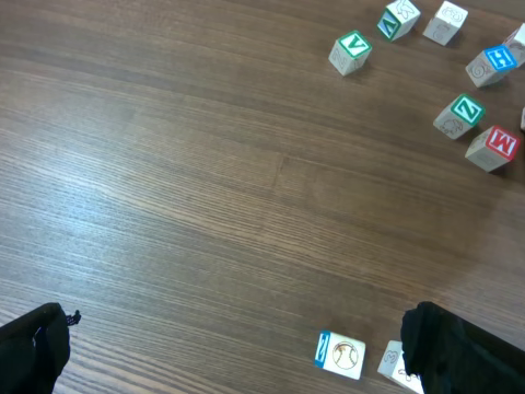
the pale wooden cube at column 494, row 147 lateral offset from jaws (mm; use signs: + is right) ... +256
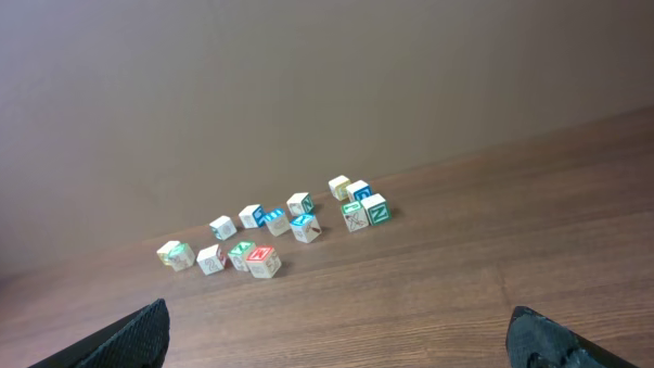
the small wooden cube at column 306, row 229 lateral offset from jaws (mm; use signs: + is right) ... -48
